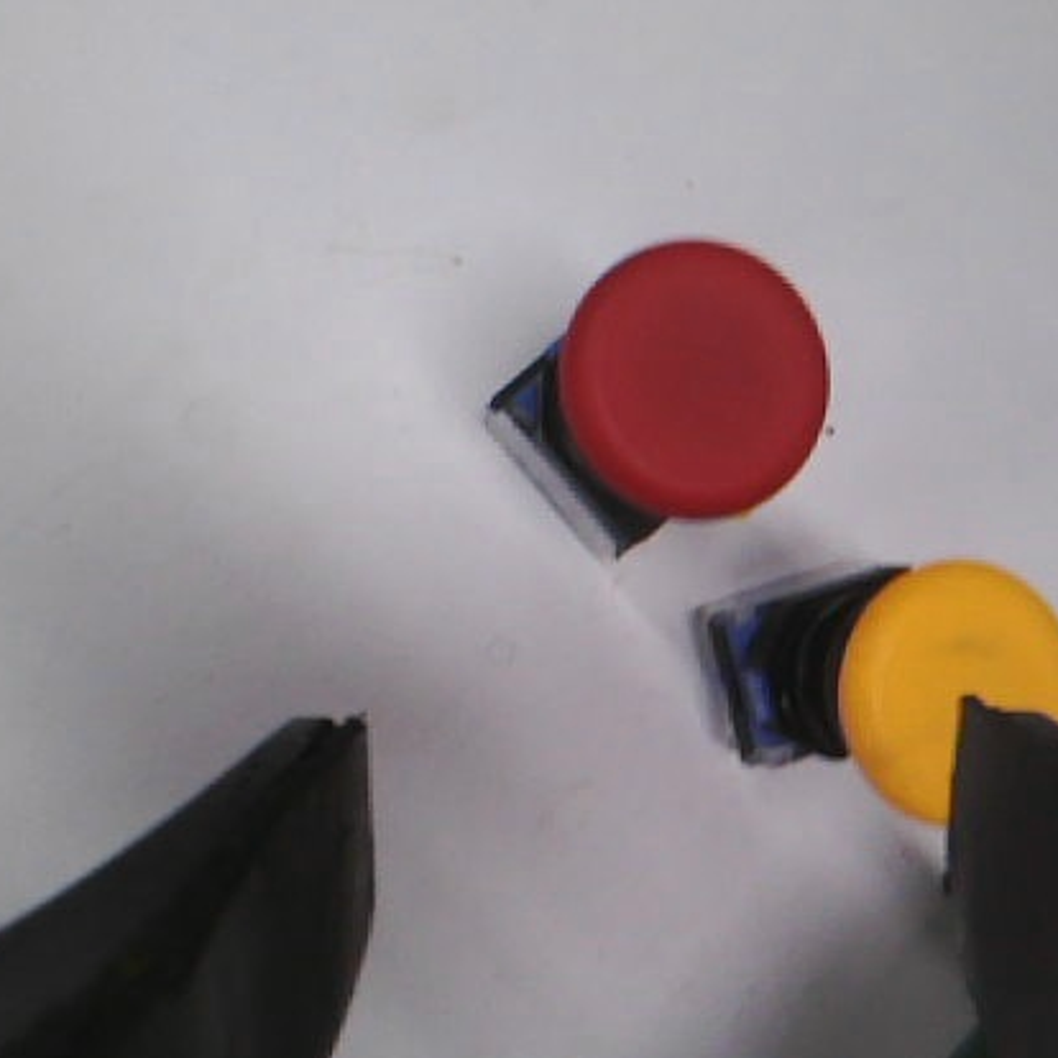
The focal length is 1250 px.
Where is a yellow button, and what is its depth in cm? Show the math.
Position in the image: (951, 629)
Edges: (853, 755), (1041, 602)
Span in the image = √((1041 - 853)² + (755 - 602)²) = 242 px
Real span ≈ 3.8 cm
Depth = focal length · real span / span in the image = 1250 · 3.8 / 242 = 19.6 cm
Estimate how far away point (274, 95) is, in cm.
23.3
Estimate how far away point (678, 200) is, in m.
0.255
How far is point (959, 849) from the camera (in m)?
0.119
